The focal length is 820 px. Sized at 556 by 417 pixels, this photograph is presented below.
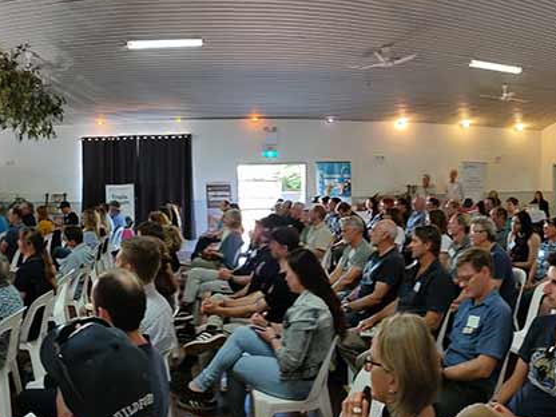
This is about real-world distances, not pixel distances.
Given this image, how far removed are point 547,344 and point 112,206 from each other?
10.7m

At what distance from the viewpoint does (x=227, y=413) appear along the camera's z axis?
4666mm

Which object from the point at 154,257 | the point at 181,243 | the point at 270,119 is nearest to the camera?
the point at 154,257

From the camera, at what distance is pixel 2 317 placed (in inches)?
163

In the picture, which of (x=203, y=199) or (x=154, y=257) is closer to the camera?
(x=154, y=257)

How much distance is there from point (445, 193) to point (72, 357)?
15683 millimetres

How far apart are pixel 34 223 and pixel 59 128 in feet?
20.4

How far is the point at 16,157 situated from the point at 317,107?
6.40 meters

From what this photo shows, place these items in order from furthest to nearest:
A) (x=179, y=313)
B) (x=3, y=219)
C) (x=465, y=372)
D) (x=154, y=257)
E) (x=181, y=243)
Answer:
(x=3, y=219) → (x=181, y=243) → (x=179, y=313) → (x=154, y=257) → (x=465, y=372)

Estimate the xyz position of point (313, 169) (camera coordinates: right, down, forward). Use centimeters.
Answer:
(66, -78, 1625)

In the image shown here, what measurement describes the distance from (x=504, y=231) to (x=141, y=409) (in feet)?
24.8

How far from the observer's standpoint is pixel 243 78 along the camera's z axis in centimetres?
1288

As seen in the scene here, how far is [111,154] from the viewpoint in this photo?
16416 mm

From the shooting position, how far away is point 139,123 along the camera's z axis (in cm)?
1605

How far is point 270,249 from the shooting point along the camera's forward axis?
18.2 feet

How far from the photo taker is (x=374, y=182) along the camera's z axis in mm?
16507

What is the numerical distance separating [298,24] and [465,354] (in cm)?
733

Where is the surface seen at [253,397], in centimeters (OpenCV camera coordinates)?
(-12, 85, 370)

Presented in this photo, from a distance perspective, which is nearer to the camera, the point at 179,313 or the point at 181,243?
the point at 179,313

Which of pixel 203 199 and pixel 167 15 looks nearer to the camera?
pixel 167 15

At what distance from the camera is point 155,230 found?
6.67 meters

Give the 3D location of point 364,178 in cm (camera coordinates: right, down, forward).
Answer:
(168, -60, 1643)

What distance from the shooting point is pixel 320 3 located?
371 inches
